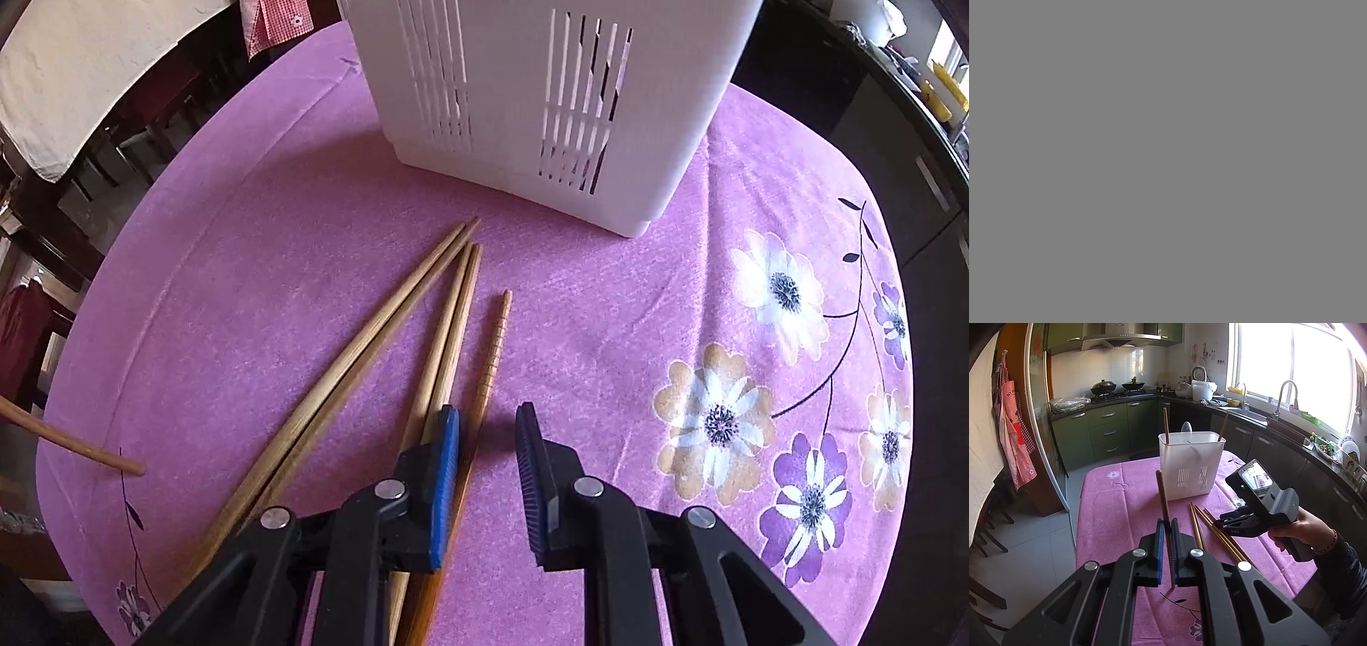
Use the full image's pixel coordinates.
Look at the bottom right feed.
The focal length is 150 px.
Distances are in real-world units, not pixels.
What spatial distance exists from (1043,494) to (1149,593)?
1312 mm

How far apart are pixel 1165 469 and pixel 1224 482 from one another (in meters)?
0.225

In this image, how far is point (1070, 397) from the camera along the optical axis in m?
1.369

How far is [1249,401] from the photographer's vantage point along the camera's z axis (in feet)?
4.031

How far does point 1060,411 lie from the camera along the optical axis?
119.5 centimetres

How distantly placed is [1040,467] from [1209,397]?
1601mm

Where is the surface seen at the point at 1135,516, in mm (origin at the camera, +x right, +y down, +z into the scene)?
(-73, 71, 350)

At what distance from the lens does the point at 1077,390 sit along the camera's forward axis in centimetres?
146.0

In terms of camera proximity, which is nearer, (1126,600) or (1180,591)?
(1126,600)

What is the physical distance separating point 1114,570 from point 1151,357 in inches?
102.43

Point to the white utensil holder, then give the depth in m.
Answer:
[1190, 469], 0.339 m

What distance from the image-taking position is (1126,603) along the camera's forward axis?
45 millimetres

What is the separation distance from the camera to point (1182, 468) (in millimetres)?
331

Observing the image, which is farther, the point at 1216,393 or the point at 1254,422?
the point at 1216,393

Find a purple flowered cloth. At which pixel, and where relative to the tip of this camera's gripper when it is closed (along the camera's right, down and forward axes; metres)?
(1118,497), offset (-0.129, -0.005, 0.267)

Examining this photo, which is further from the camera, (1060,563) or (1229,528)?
(1060,563)

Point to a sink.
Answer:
(1255, 414)

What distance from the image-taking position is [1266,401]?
1.095 m

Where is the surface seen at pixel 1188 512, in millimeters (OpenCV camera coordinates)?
(54, 64, 362)

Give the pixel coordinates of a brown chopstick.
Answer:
(1162, 494)

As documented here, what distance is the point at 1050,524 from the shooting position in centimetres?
109.8
